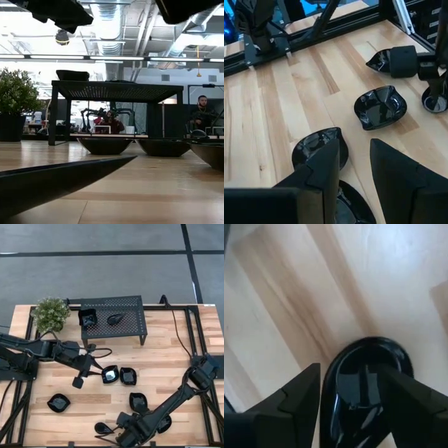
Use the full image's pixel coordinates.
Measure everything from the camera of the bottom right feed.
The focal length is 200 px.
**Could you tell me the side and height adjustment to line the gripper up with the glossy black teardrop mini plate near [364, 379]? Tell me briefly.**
Adjust 0.9 cm right and 0.9 cm down.

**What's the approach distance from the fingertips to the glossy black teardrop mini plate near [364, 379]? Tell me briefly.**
Roughly 0.6 cm ahead of the tips.

